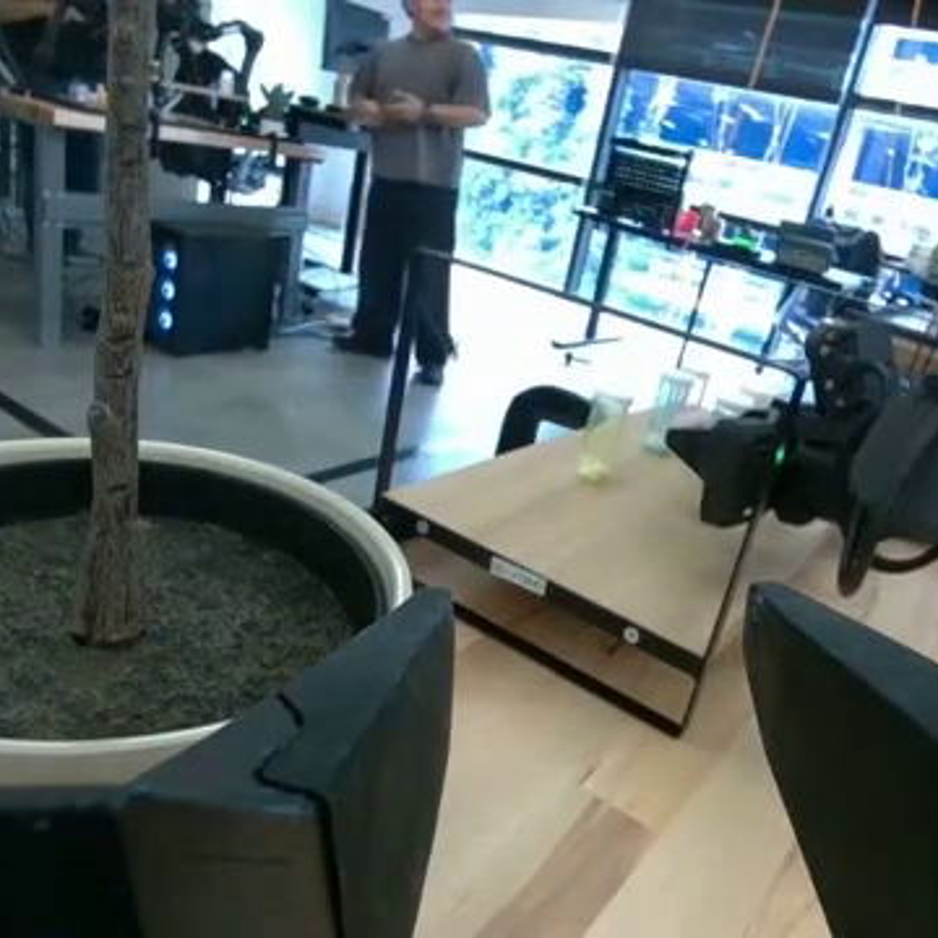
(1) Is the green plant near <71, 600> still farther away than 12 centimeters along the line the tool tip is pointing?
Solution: No.
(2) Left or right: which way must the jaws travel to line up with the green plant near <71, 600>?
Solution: Left.
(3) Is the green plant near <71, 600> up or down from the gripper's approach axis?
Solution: Down.
